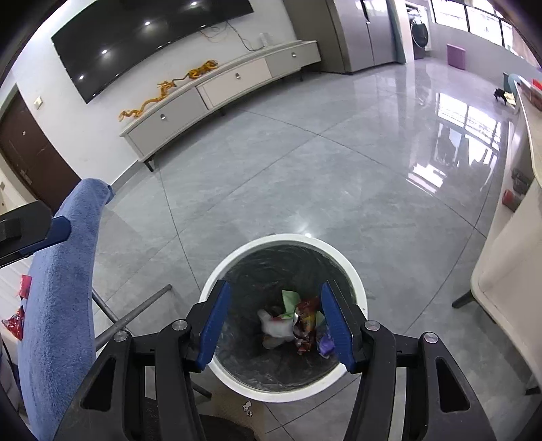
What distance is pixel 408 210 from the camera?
0.562m

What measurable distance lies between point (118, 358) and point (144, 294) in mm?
830

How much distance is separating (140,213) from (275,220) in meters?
0.880

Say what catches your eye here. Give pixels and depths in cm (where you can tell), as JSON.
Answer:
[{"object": "blue towel-covered chair", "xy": [58, 295]}, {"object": "TV cabinet", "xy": [221, 91], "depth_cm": 128.4}]

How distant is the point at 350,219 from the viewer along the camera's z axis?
0.613 m

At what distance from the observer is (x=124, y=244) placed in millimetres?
947

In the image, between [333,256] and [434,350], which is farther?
[333,256]

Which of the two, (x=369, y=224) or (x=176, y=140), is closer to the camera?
(x=369, y=224)

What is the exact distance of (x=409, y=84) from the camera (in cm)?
109.7

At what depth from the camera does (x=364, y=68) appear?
4.731ft

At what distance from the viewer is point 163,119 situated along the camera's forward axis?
117.9cm

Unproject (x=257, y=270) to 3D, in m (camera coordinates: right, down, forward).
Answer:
(-0.030, 0.069, 0.365)

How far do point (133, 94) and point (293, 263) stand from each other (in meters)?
1.764

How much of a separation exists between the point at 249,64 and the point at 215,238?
1.413 m

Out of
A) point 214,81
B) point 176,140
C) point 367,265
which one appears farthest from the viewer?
point 176,140

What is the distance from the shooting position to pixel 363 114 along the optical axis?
94.2cm

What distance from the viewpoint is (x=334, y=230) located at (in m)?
0.608

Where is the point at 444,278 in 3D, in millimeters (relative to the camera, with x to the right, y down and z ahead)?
(450, 126, 411)
